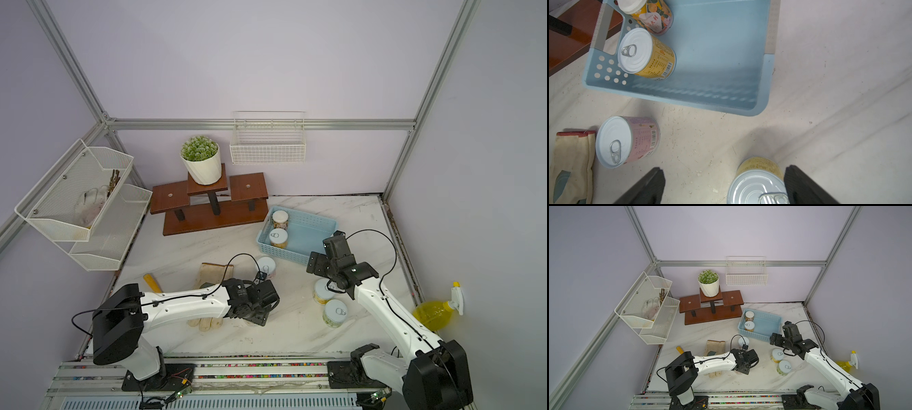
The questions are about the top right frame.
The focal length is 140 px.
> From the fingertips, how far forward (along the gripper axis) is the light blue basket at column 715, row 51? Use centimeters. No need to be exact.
Roughly 20 cm
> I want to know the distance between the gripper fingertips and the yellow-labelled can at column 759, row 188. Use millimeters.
Roughly 84 mm
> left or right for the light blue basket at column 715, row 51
Left
